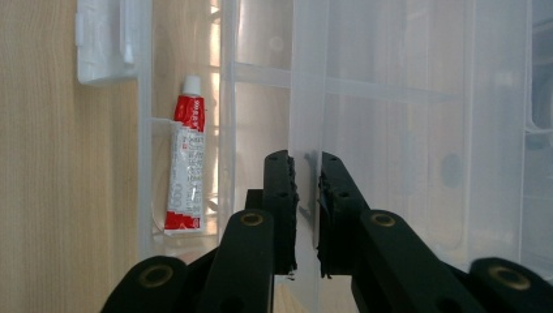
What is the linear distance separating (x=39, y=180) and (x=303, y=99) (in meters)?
0.211

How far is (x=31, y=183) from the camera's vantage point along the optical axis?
0.206 meters

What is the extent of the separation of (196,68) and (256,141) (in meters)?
0.087

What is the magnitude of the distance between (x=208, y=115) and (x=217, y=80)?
35 millimetres

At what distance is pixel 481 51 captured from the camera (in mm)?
302

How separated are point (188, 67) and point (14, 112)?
131 mm

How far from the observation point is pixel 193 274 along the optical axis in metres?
0.063

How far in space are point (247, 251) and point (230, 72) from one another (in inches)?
9.15

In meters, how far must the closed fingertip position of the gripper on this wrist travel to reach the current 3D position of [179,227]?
0.163

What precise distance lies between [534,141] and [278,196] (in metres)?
0.378

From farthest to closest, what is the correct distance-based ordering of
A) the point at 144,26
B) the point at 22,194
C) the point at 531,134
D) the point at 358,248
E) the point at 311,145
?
the point at 531,134 > the point at 22,194 > the point at 144,26 > the point at 311,145 > the point at 358,248

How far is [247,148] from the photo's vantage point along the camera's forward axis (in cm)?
27.4

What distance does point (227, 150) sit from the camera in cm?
26.7

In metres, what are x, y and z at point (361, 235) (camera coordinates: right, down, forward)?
(0.021, 0.020, 0.071)

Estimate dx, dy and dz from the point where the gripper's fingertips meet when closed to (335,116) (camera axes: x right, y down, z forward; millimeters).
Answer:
(47, -43, 150)

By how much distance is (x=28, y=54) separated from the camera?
20.6 cm

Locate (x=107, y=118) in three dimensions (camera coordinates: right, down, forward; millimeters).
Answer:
(-136, -31, 228)

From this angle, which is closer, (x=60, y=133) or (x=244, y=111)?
(x=60, y=133)

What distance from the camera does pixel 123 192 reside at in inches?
9.13

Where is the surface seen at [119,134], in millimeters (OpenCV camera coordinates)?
(-128, -17, 231)

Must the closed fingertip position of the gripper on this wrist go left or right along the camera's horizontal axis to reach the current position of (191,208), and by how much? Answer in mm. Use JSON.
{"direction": "left", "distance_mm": 80}

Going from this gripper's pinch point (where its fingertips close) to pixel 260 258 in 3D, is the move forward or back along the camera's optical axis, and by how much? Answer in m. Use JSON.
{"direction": "back", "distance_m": 0.052}

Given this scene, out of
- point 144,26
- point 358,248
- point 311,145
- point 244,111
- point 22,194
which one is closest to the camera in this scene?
point 358,248

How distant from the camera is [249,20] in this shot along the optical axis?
0.267 m

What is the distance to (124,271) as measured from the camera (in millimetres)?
231

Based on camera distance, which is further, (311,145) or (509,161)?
(509,161)

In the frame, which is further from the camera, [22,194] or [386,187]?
[386,187]
